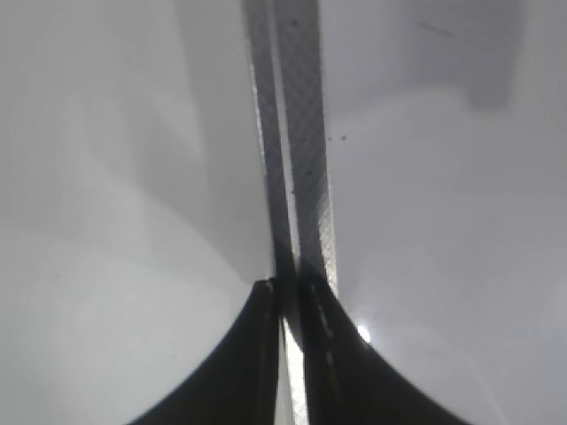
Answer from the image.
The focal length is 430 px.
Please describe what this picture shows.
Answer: A blurry close-up shows the dark fingers of a gripper at a long, thin grey strip with a lighter line along it, over a pale grey surface.
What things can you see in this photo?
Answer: There is a long grey strip, dark gripper fingers at the bottom, and a plain pale grey surface.
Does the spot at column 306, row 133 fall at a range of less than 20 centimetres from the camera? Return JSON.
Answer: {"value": true}
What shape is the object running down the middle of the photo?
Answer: A long, thin strip
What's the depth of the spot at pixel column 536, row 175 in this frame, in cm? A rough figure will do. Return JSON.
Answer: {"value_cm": 12}
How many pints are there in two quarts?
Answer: There are four pints in two quarts.
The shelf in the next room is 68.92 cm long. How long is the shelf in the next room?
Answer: 68.92 cm
